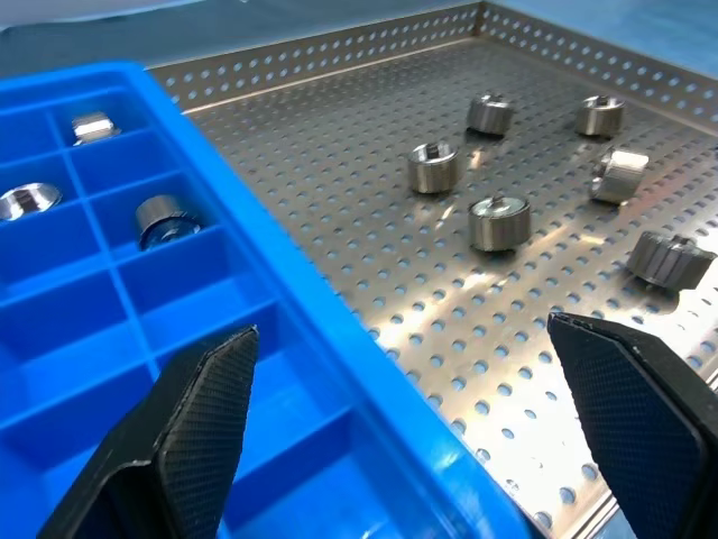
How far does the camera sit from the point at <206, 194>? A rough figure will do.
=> approx. 20 cm
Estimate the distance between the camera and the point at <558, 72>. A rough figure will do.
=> approx. 45 cm
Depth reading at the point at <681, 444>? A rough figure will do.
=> approx. 6 cm
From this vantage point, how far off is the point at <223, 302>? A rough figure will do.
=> approx. 22 cm
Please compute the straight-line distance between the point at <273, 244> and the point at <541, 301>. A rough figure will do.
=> approx. 16 cm
